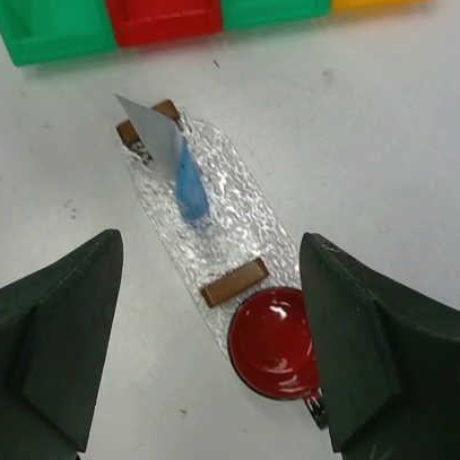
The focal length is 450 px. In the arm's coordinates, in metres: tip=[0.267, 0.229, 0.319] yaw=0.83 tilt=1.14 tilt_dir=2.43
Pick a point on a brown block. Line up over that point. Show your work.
Brown block: pixel (236, 281)
Going straight down, the gripper lands at: (229, 283)
Error right in the image ≈ 0.006 m
Error up in the image ≈ 0.002 m
Image right, in the arm's axes = (cos(yaw), sin(yaw)) = (cos(0.83), sin(0.83)) = (0.675, 0.738)
Image up, in the arm's axes = (-sin(yaw), cos(yaw)) = (-0.738, 0.675)
Move = error right · image right + error up · image up = 0.006 · (0.675, 0.738) + 0.002 · (-0.738, 0.675) = (0.003, 0.006) m
New position = tip + move = (0.267, 0.229) + (0.003, 0.006) = (0.270, 0.235) m
Length of the move = √(0.003² + 0.006²) = 0.007 m
Lined up to begin with (within 0.02 m)? 0.007 < 0.02, so yes
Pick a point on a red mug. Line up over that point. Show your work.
Red mug: pixel (269, 335)
Going straight down, the gripper lands at: (229, 283)
Error right in the image ≈ 0.037 m
Error up in the image ≈ -0.045 m
Image right, in the arm's axes = (cos(yaw), sin(yaw)) = (cos(0.83), sin(0.83)) = (0.675, 0.738)
Image up, in the arm's axes = (-sin(yaw), cos(yaw)) = (-0.738, 0.675)
Move = error right · image right + error up · image up = 0.037 · (0.675, 0.738) + (-0.045) · (-0.738, 0.675) = (0.058, -0.003) m
New position = tip + move = (0.267, 0.229) + (0.058, -0.003) = (0.325, 0.226) m
Length of the move = √(0.058² + (-0.003)²) = 0.058 m
Lined up to begin with (within 0.02 m)? 0.058 ≥ 0.02, so no
